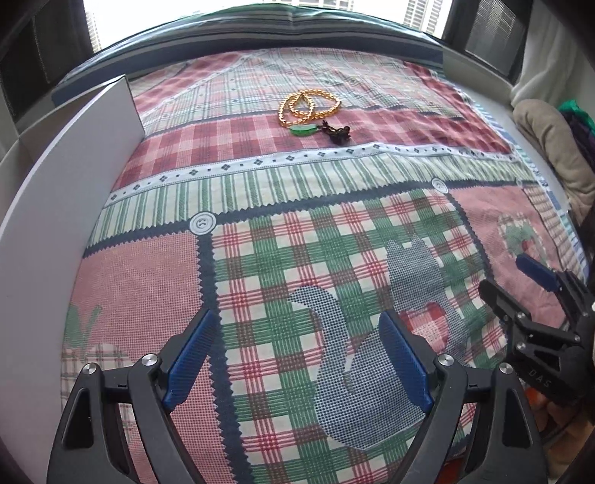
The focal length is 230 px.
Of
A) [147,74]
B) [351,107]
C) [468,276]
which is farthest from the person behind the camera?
[147,74]

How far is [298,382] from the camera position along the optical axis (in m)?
0.127

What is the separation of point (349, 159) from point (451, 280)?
156 millimetres

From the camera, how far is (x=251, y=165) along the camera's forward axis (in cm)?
22.1

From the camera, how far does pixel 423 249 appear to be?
182 mm

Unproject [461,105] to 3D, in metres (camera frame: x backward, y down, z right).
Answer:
(-0.392, -0.332, 0.395)

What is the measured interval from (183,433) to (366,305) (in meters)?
0.154

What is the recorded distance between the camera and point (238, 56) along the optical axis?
38.5 cm

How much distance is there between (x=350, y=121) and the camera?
270mm

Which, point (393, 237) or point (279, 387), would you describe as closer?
point (279, 387)

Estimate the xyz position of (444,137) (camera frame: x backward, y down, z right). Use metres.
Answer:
(-0.280, -0.161, 0.224)

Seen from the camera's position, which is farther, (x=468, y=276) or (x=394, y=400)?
(x=468, y=276)

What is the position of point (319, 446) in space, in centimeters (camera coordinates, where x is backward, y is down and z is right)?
(-10.1, 12.4, 1.4)

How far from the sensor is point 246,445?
0.099 m

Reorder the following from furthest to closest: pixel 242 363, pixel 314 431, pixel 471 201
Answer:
1. pixel 471 201
2. pixel 242 363
3. pixel 314 431

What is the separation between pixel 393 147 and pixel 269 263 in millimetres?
204

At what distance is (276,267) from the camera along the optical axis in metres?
0.169

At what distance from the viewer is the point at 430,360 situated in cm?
7.0

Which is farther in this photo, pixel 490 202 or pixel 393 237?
pixel 490 202

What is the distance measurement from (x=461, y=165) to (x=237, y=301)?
32.0cm

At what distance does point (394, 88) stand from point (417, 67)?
0.950ft

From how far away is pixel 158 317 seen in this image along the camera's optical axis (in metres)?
0.141

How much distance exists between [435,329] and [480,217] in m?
0.151
